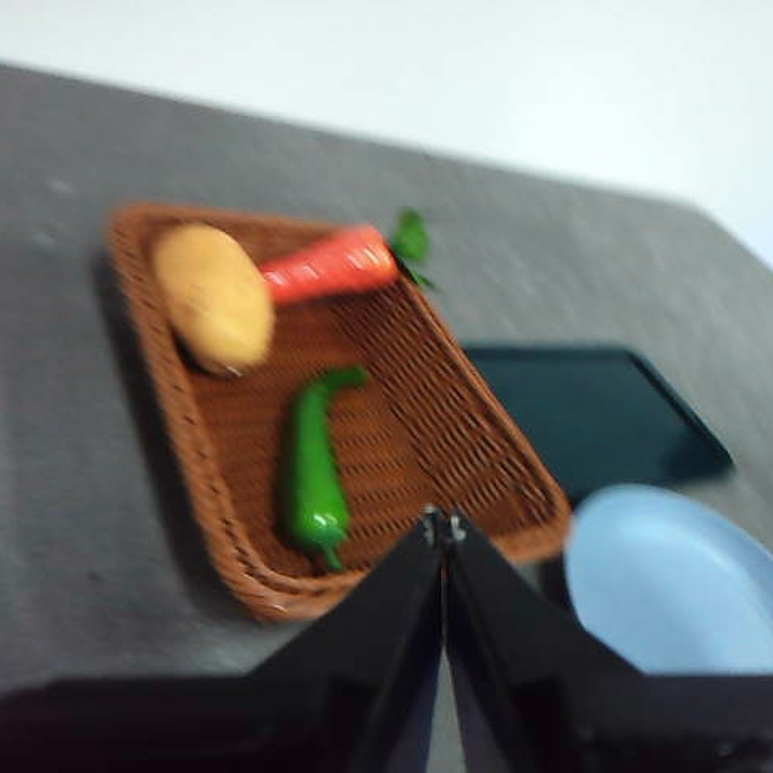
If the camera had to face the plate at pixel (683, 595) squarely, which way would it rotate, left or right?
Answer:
Right.
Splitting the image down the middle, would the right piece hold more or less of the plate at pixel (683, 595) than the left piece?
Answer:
More.
